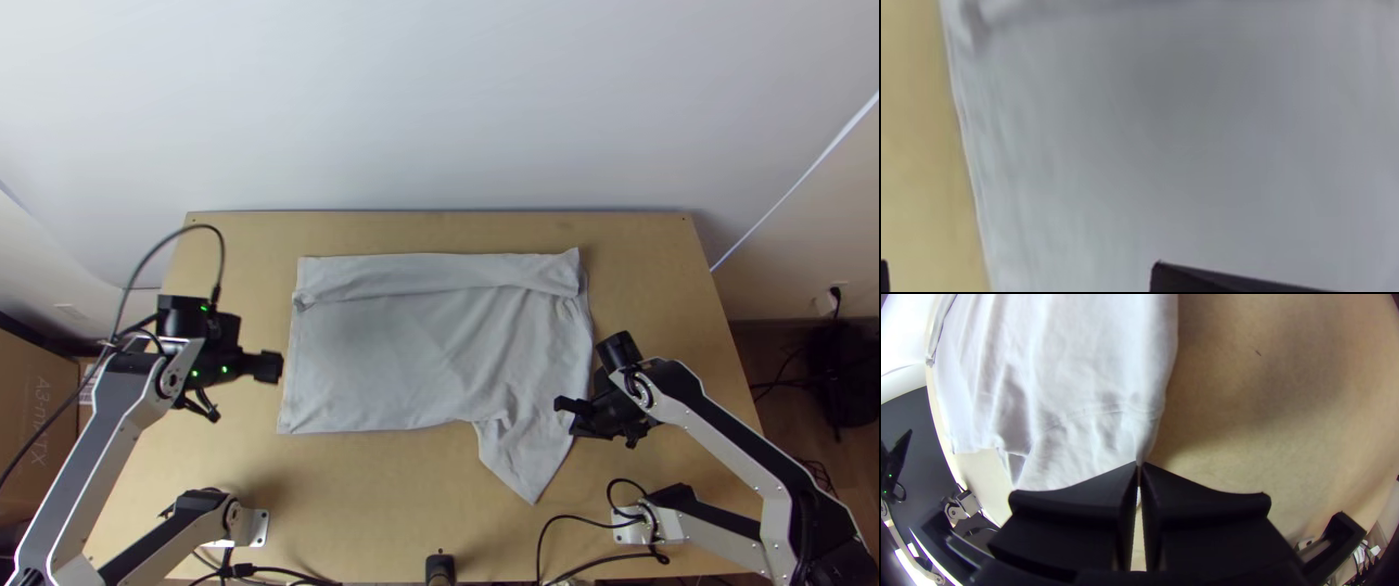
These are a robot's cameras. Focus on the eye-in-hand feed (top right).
range the spot at column 1097, row 99 to the shirt at column 1231, row 140 = 96 mm
farther from viewpoint the spot at column 1299, row 86 vs the spot at column 1185, row 224 = the spot at column 1299, row 86
deeper object, the shirt at column 1231, row 140 vs the spot at column 1296, row 7 = the spot at column 1296, row 7
straight-line distance the spot at column 1185, row 224 to the spot at column 1296, row 7 = 236 mm
depth of the spot at column 1097, row 99 = 277 mm
camera depth of the spot at column 1188, row 130 = 292 mm
d(the spot at column 1137, row 108, the spot at column 1299, row 86) = 148 mm
